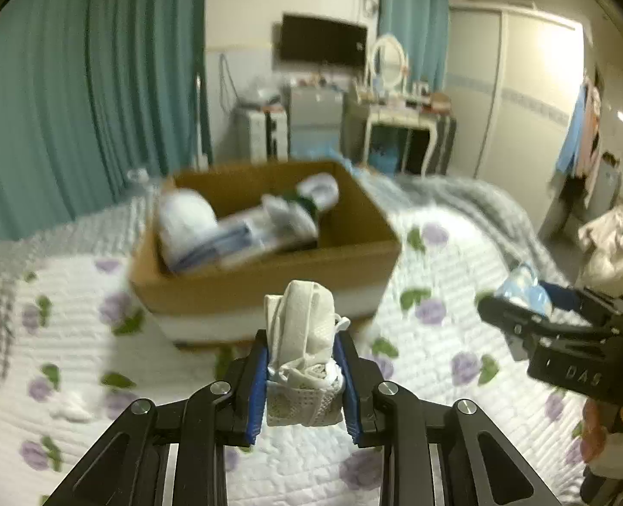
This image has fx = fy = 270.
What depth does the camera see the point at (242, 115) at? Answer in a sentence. The distance between the camera and the point at (242, 115) comes out to 155.4 centimetres.
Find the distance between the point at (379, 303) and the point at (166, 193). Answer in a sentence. The direct distance between the point at (379, 303) and the point at (166, 193) works out to 24.6 centimetres.
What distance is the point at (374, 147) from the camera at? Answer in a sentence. Looking through the camera, the point at (374, 147) is about 206.2 centimetres away.
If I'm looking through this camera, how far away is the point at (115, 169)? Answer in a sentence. In this image, the depth of the point at (115, 169) is roughly 152.9 centimetres.
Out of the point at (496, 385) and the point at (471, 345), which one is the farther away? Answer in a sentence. From the camera's viewpoint, the farther of the point at (496, 385) and the point at (471, 345) is the point at (471, 345).
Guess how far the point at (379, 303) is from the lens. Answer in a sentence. From the viewpoint of this photo, the point at (379, 303) is 24.3 centimetres away.
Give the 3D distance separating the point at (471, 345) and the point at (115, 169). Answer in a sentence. Measured point to point, the point at (471, 345) and the point at (115, 169) are 223.2 centimetres apart.
